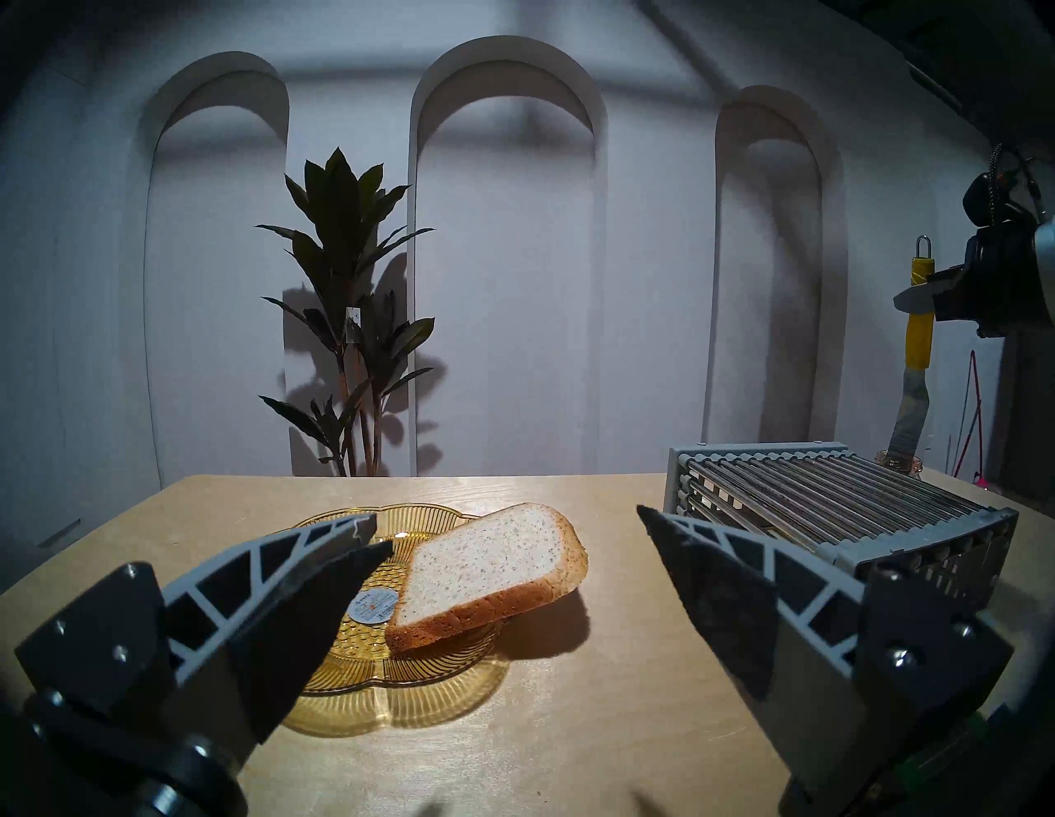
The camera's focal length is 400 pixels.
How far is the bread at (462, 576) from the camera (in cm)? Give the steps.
True span ≈ 13.0 cm
Edge pixels: (398, 599), (577, 538)
Apparent span = √((577 - 398)² + (599 - 538)²) = 189 px
Depth = focal length × true span / apparent span = 400 × 13.0 / 189 = 27.5 cm
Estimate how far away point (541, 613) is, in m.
0.28
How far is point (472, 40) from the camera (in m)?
1.40
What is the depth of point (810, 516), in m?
0.25
